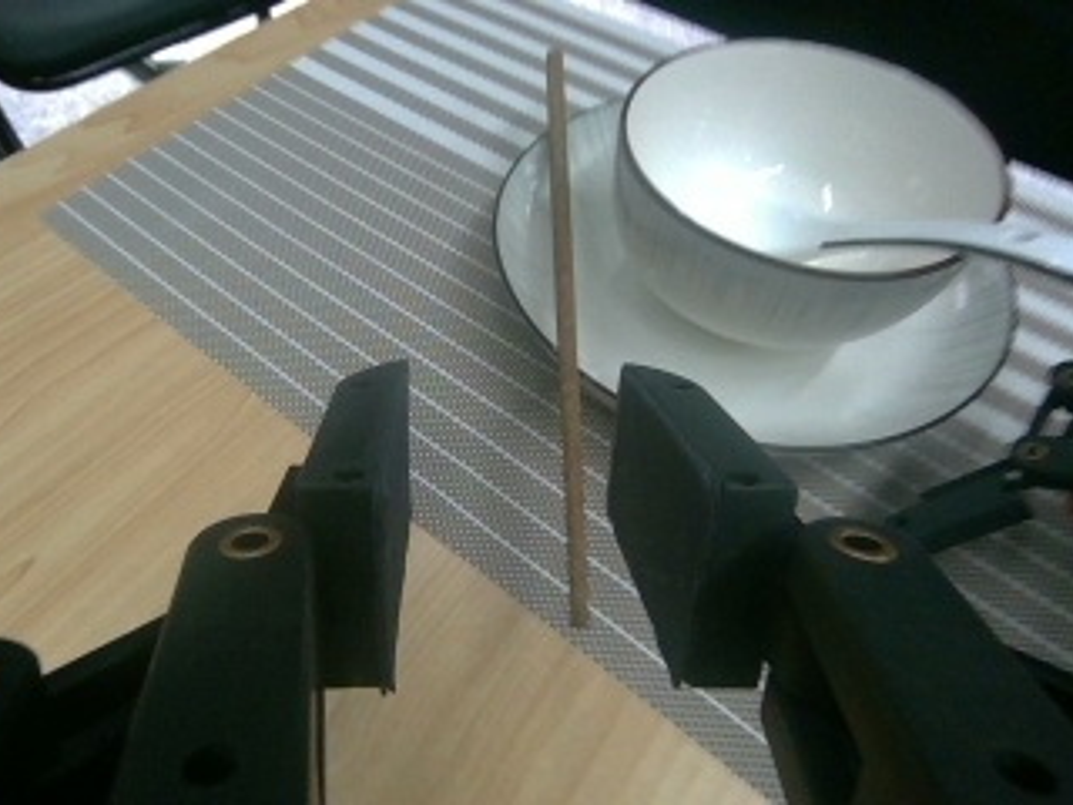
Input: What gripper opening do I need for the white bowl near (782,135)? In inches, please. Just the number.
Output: 4.3
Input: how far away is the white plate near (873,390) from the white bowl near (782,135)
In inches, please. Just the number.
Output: 3.8
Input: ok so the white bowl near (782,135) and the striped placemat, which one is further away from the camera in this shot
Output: striped placemat
